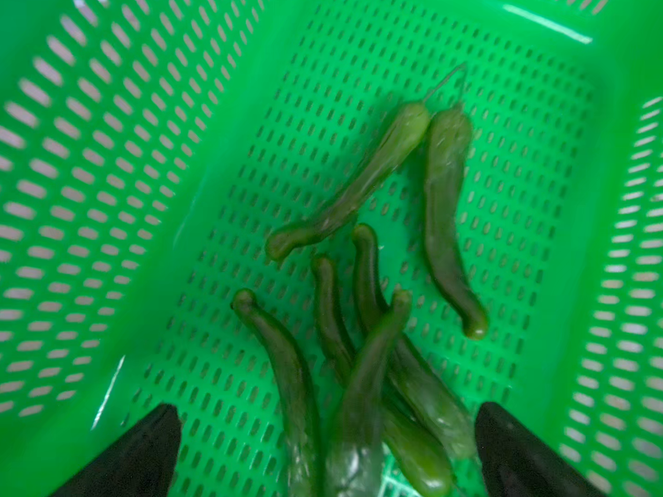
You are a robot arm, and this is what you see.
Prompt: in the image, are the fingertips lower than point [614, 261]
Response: Yes

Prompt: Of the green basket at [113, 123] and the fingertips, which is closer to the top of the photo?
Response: The green basket at [113, 123]

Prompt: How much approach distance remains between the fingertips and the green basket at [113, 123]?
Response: 2.3 inches

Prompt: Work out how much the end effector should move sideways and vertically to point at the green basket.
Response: Left: 3.1 inches / up: 2.9 inches

